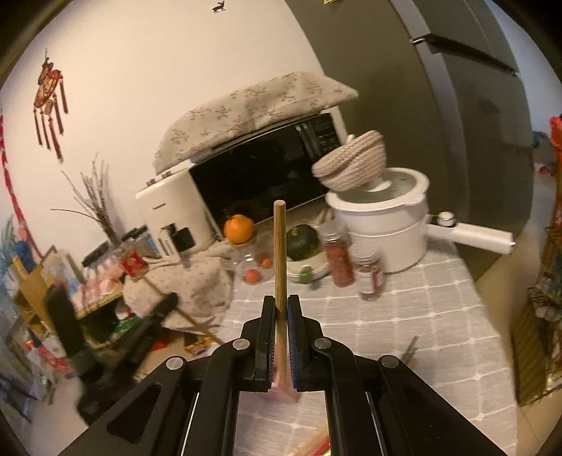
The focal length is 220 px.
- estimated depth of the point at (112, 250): 885 millimetres
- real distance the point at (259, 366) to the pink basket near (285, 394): 261 millimetres
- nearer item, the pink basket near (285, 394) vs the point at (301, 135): the pink basket near (285, 394)
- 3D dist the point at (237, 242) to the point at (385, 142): 592 millimetres
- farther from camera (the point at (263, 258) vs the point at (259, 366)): the point at (263, 258)
